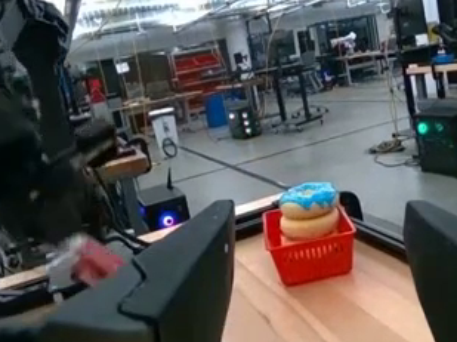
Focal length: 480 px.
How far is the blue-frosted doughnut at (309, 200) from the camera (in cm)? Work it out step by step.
Physical size ~ 7.6 cm
Opposite edges: (280, 200), (336, 200)
Apparent size = 336 - 280 = 56 px
Distance = focal length * physical size / apparent size = 480 * 7.6 / 56 = 65.1 cm
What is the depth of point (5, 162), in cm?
37.7
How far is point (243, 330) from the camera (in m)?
0.516
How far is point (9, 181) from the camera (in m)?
0.380
